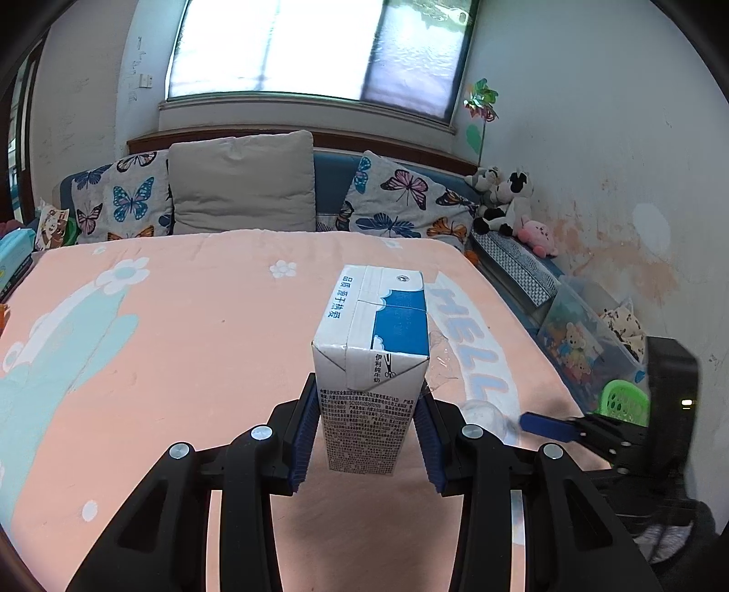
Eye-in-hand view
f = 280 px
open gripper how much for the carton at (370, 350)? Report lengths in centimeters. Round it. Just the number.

4

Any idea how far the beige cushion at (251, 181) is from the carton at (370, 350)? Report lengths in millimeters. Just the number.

1033

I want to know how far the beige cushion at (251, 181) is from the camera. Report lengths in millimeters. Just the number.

899

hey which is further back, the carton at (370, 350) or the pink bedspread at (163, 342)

pink bedspread

